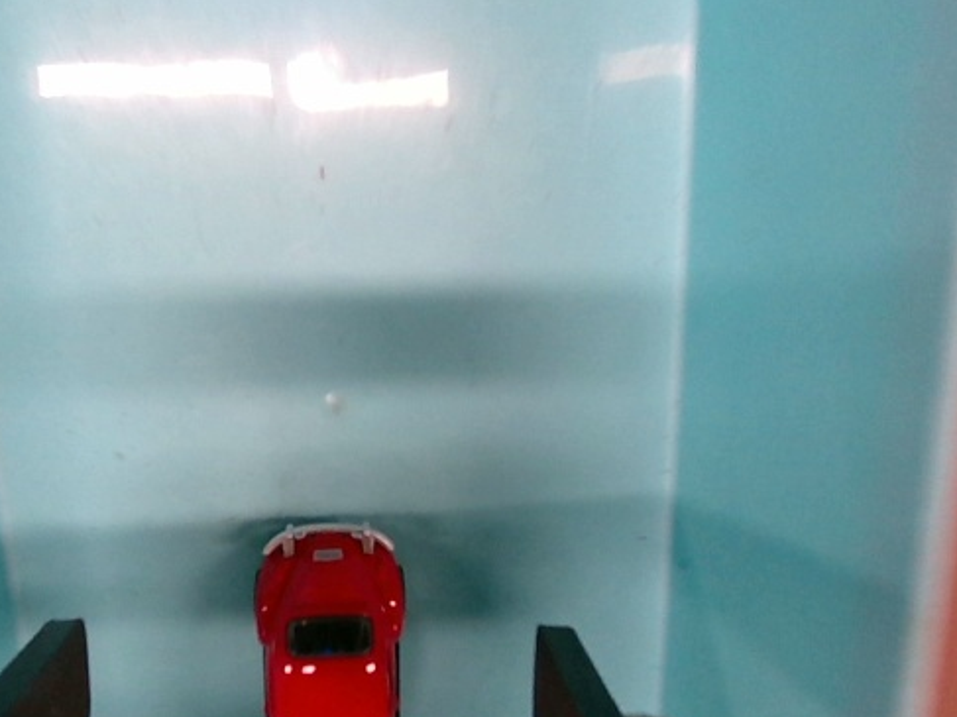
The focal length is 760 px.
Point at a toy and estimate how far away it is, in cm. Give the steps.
Pixel: (329, 700)
Opposite edges: (266, 679), (397, 679)
Apparent span = 397 - 266 = 131 px
Physical span: about 3.6 cm
Distance = focal length * physical span / apparent span = 760 * 3.6 / 131 = 20.9 cm
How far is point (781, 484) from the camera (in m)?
0.193
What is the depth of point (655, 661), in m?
0.260
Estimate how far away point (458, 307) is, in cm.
23.3
